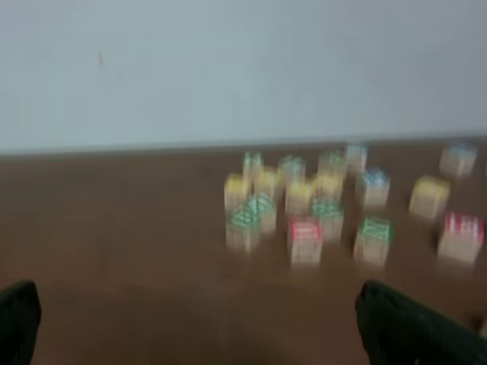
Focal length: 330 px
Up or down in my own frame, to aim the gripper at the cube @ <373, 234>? Down
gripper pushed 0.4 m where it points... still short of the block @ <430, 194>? No
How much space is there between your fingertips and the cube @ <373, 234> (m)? 0.297 m
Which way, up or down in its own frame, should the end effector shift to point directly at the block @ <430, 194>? Down
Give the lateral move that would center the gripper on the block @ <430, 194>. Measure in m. Right: 0.278 m
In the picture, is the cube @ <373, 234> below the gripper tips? No
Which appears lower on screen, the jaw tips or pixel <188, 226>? The jaw tips
